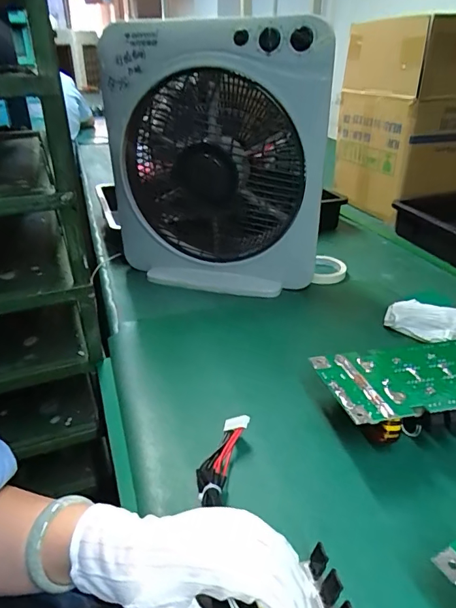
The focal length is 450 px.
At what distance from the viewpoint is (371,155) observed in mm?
1032

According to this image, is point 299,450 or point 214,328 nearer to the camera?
point 299,450

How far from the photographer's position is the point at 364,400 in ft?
1.557

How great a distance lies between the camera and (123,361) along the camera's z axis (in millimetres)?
665

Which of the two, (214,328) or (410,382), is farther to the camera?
(214,328)

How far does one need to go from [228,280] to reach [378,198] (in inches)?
19.79

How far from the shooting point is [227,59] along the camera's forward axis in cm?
62.0

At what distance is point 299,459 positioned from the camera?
19.13 inches

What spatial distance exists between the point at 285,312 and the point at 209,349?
17.0cm

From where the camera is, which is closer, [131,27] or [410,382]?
[410,382]

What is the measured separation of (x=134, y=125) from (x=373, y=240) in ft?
1.857

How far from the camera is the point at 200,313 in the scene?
74.8 centimetres

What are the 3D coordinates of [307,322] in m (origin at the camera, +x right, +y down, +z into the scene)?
(0.130, 0.031, 0.732)

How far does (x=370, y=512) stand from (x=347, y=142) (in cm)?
93.2

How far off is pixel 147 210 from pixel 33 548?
596 mm

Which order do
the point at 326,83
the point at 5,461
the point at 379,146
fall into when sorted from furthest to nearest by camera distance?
the point at 379,146 → the point at 326,83 → the point at 5,461

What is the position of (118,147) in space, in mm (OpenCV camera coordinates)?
(-190, -272, 775)

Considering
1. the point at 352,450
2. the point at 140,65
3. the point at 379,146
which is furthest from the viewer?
the point at 379,146

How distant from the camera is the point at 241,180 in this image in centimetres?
70.5

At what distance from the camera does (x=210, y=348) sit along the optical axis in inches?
26.10

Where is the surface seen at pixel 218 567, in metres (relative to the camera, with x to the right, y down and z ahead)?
(-0.006, 0.175, 0.296)

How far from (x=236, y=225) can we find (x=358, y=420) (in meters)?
0.462

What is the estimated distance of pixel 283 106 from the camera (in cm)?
63.1
